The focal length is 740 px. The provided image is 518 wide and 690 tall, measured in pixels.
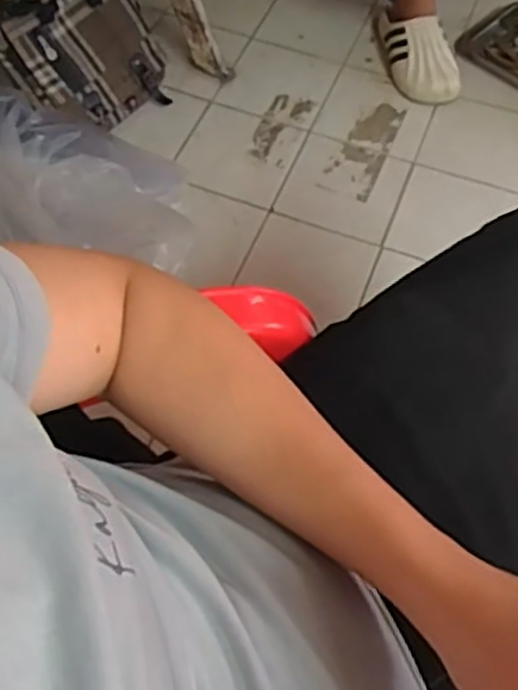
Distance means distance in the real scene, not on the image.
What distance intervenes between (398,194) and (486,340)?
783 millimetres

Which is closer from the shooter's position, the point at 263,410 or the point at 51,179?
the point at 263,410

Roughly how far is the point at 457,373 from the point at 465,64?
1.07 meters

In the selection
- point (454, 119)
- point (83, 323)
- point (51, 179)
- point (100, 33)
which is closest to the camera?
point (83, 323)

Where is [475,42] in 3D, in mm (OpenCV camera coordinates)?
(421, -587, 1362)

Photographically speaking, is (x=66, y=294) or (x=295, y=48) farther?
(x=295, y=48)

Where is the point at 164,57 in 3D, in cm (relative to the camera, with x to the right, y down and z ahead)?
(-16.8, -51.2, 126.2)

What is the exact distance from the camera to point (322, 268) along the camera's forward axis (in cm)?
116.0

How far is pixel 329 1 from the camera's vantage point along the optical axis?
1.42m

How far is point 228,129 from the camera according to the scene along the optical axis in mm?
1259

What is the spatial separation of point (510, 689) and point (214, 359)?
19.1cm

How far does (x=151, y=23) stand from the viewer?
138.7 centimetres

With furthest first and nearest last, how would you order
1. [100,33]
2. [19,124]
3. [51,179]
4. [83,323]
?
[100,33], [19,124], [51,179], [83,323]

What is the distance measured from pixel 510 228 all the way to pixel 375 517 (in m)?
0.35

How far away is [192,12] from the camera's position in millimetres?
1200

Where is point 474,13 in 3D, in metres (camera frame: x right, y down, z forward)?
(0.443, -0.680, 1.434)

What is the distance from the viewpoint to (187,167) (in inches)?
47.41

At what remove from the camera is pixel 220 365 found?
14.97 inches

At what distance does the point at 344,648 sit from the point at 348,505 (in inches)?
2.54

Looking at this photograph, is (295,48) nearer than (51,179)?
No

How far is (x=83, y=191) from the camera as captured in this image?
92.0cm

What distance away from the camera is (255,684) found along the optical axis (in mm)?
318

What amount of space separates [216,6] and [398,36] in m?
0.39
